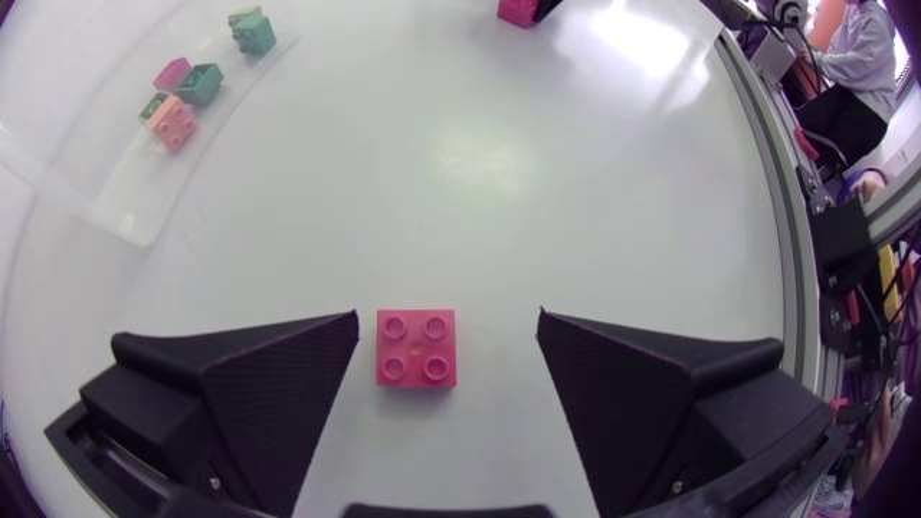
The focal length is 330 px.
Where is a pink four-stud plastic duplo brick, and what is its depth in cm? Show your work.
Position in the image: (418, 357)
Endpoints: (376, 348), (454, 348)
Apparent span = 454 - 376 = 78 px
True span ≈ 3.1 cm
Depth = focal length * true span / apparent span = 330 * 3.1 / 78 = 13.1 cm
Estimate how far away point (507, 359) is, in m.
0.140
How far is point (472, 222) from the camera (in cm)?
16.6
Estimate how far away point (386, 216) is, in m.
0.166
